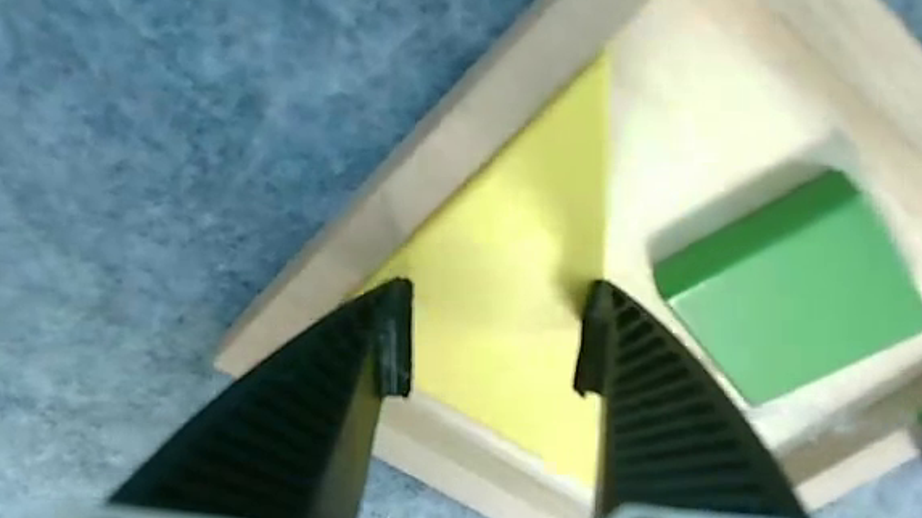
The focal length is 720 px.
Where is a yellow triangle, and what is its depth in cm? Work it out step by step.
Position in the image: (502, 263)
Edge pixels: (389, 263), (603, 270)
Span in the image = √((603 - 389)² + (270 - 263)²) = 214 px
Real span ≈ 3.8 cm
Depth = focal length × real span / span in the image = 720 × 3.8 / 214 = 12.8 cm
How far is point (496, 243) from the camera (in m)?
0.123
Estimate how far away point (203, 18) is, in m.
0.107
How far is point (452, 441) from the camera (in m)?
0.151
